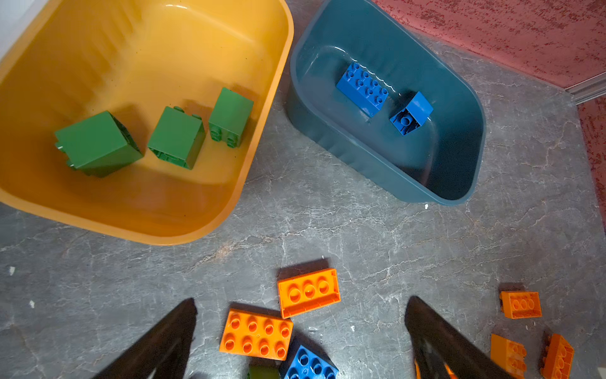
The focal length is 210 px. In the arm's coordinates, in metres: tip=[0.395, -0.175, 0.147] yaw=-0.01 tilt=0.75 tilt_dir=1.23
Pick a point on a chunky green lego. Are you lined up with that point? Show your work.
Chunky green lego: at (98, 144)
Spot straight below the gripper: (260, 271)
Gap right in the image ≈ -0.136 m
Gap up in the image ≈ 0.100 m
Image right, in the arm's axes = (cos(yaw), sin(yaw)) = (cos(-0.01), sin(-0.01)) = (1.000, -0.010)
Image up, in the arm's axes = (-sin(yaw), cos(yaw)) = (0.010, 1.000)
Move = gap right * image right + gap up * image up = -0.136 * (1.000, -0.010) + 0.100 * (0.010, 1.000) = (-0.135, 0.101) m
New position = tip + move = (0.395, -0.175) + (-0.135, 0.101) = (0.260, -0.074) m
Length of the move = sqrt((-0.135)^2 + 0.101^2) = 0.169 m
Lined up (within 0.02 m)? 0.169 >= 0.02, so no
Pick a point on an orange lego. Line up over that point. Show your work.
Orange lego: at (255, 334)
Spot straight below the gripper: (260, 271)
Gap right in the image ≈ -0.003 m
Gap up in the image ≈ -0.051 m
Image right, in the arm's axes = (cos(yaw), sin(yaw)) = (cos(-0.01), sin(-0.01)) = (1.000, -0.010)
Image up, in the arm's axes = (-sin(yaw), cos(yaw)) = (0.010, 1.000)
Move = gap right * image right + gap up * image up = -0.003 * (1.000, -0.010) + (-0.051) * (0.010, 1.000) = (-0.004, -0.051) m
New position = tip + move = (0.395, -0.175) + (-0.004, -0.051) = (0.391, -0.226) m
Length of the move = sqrt((-0.004)^2 + (-0.051)^2) = 0.051 m
Lined up already (within 0.02 m)? 0.051 >= 0.02, so no
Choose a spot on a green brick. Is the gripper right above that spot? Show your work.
Green brick: at (177, 136)
Spot straight below the gripper: (260, 271)
Gap right in the image ≈ -0.081 m
Gap up in the image ≈ 0.112 m
Image right, in the arm's axes = (cos(yaw), sin(yaw)) = (cos(-0.01), sin(-0.01)) = (1.000, -0.010)
Image up, in the arm's axes = (-sin(yaw), cos(yaw)) = (0.010, 1.000)
Move = gap right * image right + gap up * image up = -0.081 * (1.000, -0.010) + 0.112 * (0.010, 1.000) = (-0.080, 0.113) m
New position = tip + move = (0.395, -0.175) + (-0.080, 0.113) = (0.315, -0.062) m
Length of the move = sqrt((-0.080)^2 + 0.113^2) = 0.138 m
Lined up (within 0.02 m)? 0.138 >= 0.02, so no
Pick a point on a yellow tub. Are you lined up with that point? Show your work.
Yellow tub: at (123, 57)
Spot straight below the gripper: (260, 271)
Gap right in the image ≈ -0.145 m
Gap up in the image ≈ 0.196 m
Image right, in the arm's axes = (cos(yaw), sin(yaw)) = (cos(-0.01), sin(-0.01)) = (1.000, -0.010)
Image up, in the arm's axes = (-sin(yaw), cos(yaw)) = (0.010, 1.000)
Move = gap right * image right + gap up * image up = -0.145 * (1.000, -0.010) + 0.196 * (0.010, 1.000) = (-0.143, 0.197) m
New position = tip + move = (0.395, -0.175) + (-0.143, 0.197) = (0.252, 0.022) m
Length of the move = sqrt((-0.143)^2 + 0.197^2) = 0.243 m
Lined up (within 0.02 m)? 0.243 >= 0.02, so no
